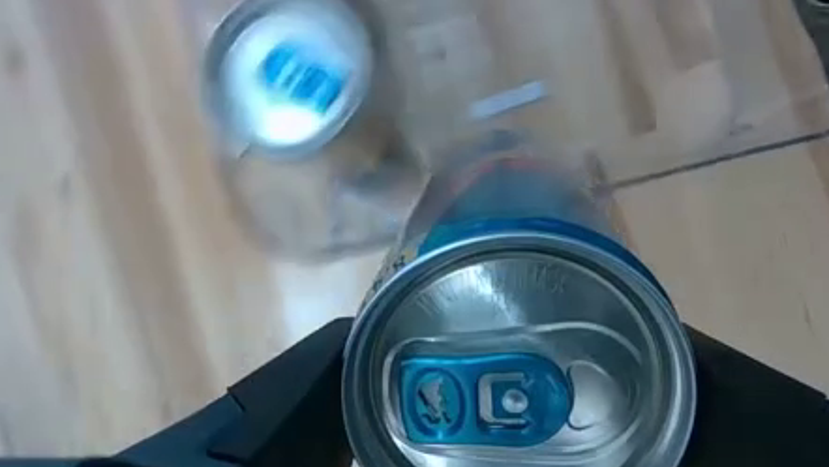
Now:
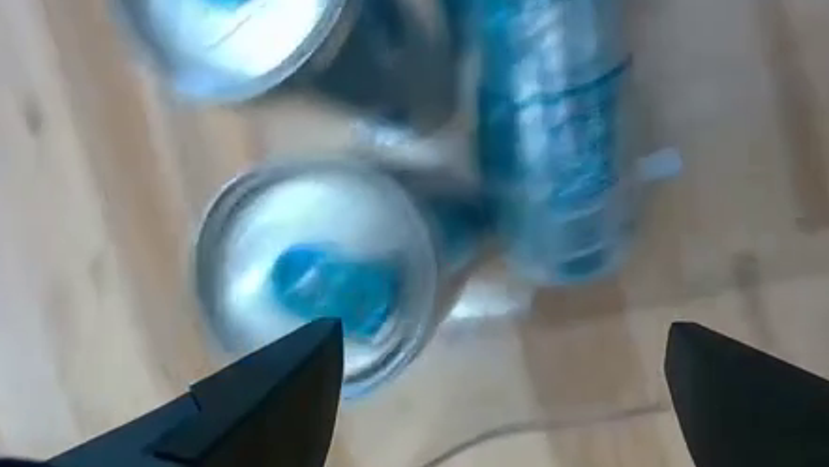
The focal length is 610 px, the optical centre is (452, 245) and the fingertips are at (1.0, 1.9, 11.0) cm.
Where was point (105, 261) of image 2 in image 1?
[72, 179]
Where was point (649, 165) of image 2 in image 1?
[523, 92]
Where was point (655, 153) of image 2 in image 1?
[526, 84]
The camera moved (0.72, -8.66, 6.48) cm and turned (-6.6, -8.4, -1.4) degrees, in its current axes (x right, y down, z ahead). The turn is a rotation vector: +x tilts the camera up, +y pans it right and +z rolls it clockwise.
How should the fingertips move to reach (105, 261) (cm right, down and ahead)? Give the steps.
Same point in image 1: (72, 179)
Lens distortion: small
With the camera's turn undone = (72, 179) rotated by (6.6, 8.4, 1.4) degrees = (183, 107)
Parallax in y = 107 − 261 = -154 px
Pixels from centre = 107 − 245 = -138 px
Depth = (focal length × move down − pixels from centre × move ahead) / parallax = (610 × (-8.66) − (-138) × 6.48) / (-154) = (-5282.6 − (-894.24)) / (-154) = -4388.36 / (-154) = 28.5 cm
Right of the camera ≈ -16.4 cm
Down from the camera ≈ 0.7 cm
From the fingertips = (right, down, depth) − fingertips = (-16.4, 0.7, 28.5) − (1.0, 1.9, 11.0) = (-17.4, -1.2, 17.5) cm
Between the fingers? no
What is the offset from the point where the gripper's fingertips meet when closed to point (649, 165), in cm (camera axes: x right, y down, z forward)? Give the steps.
Same point in image 1: (523, 92)
Lens distortion: small
With the camera's turn undone = (523, 92) rotated by (6.6, 8.4, 1.4) degrees = (625, 12)
Parallax in y = 12 − 165 = -153 px
Pixels from centre = 12 − 245 = -233 px
Depth = (focal length × move down − pixels from centre × move ahead) / parallax = (610 × (-8.66) − (-233) × 6.48) / (-153) = (-5282.6 − (-1509.84)) / (-153) = -3772.76 / (-153) = 24.7 cm
Right of the camera = (x − centre x) × depth / focal length = (649 − 452) × 24.7 / 610 = 8.0 cm
Down from the camera = (y − centre y) × depth / focal length = (165 − 245) × 24.7 / 610 = -3.2 cm
From the fingertips = (right, down, depth) − fingertips = (8.0, -3.2, 24.7) − (1.0, 1.9, 11.0) = (7.0, -5.1, 13.7) cm
Between the fingers? no
